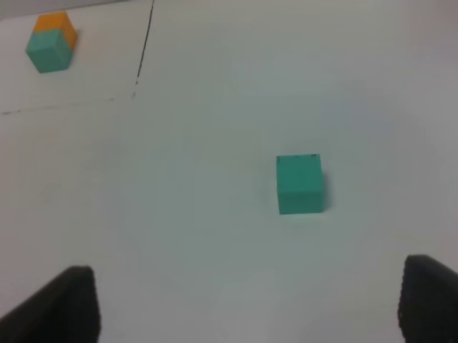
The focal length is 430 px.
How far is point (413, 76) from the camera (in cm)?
49.7
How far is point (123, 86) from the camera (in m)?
0.554
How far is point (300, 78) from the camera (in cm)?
51.9
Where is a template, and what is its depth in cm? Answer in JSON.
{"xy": [50, 42], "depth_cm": 56.2}
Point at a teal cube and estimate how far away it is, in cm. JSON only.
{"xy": [300, 183], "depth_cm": 38.2}
